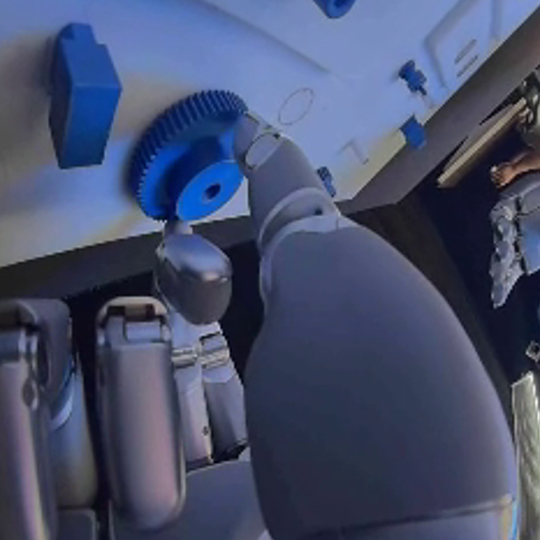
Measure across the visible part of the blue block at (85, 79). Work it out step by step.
Actual span ≈ 3.1 cm
Opposite edges: (85, 24), (85, 165)
Apparent span = 165 - 24 = 141 px
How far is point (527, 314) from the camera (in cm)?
205.0
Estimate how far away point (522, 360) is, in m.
2.022
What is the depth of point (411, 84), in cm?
19.2
